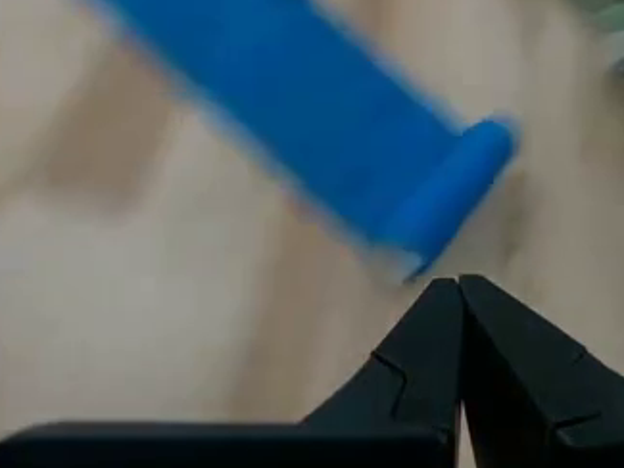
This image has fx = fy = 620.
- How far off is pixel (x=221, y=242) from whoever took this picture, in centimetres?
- 27.5 centimetres
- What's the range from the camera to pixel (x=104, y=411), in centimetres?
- 23.5 centimetres
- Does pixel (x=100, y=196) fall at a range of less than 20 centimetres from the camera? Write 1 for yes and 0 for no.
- 0
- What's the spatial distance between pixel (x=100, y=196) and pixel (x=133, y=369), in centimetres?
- 7.3 centimetres
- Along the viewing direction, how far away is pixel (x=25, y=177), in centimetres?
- 26.5 centimetres
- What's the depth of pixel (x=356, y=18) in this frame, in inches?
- 14.2 inches
